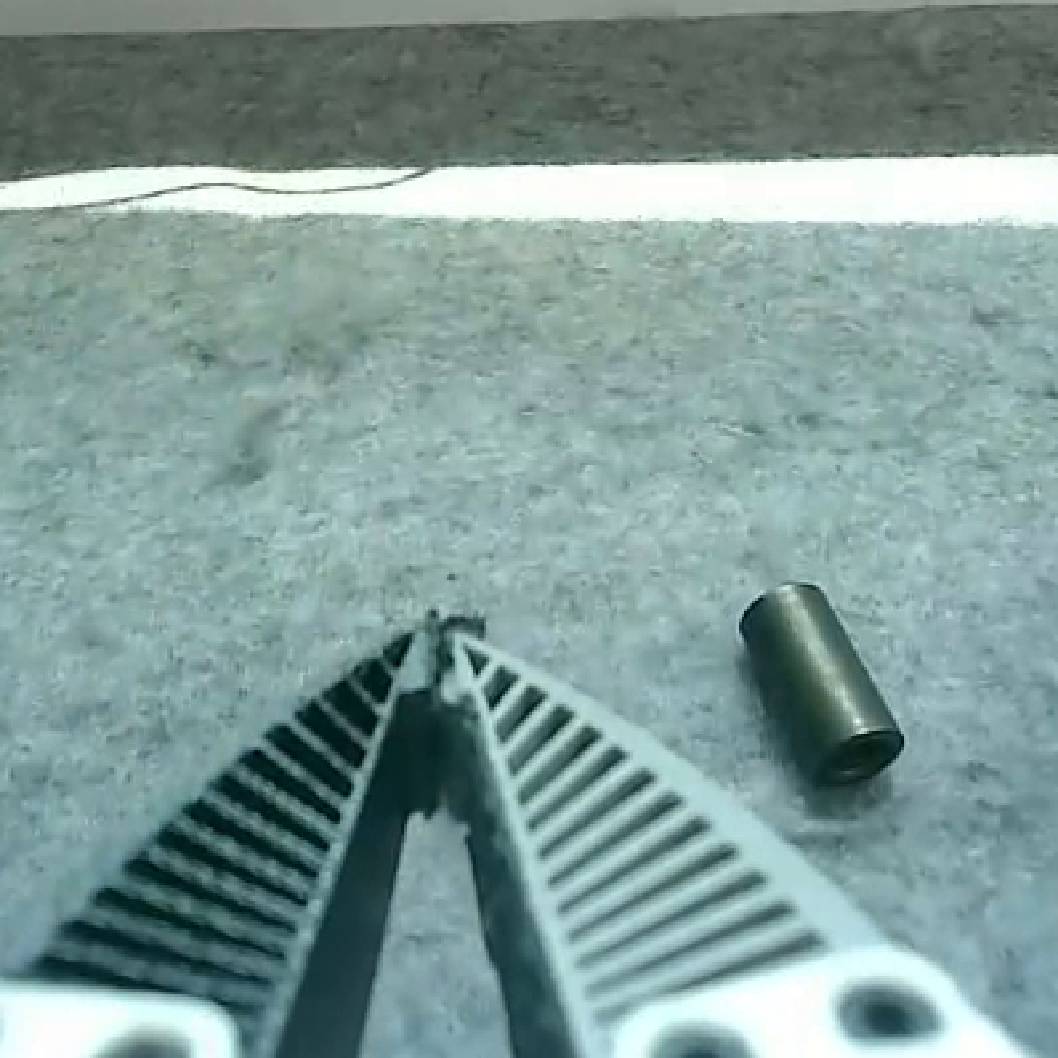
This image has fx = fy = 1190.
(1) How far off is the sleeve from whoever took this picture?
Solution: 0.216 m.
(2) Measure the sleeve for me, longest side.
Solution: 0.038 m.
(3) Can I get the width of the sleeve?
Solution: 0.020 m.
